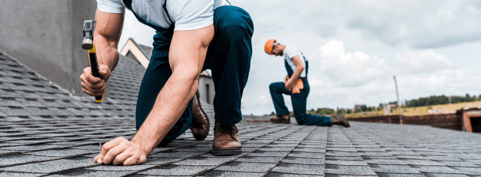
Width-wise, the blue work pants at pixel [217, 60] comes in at 0.51 m.
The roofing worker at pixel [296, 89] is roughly 0.48 m across.
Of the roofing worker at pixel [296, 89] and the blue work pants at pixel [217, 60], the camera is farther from the roofing worker.
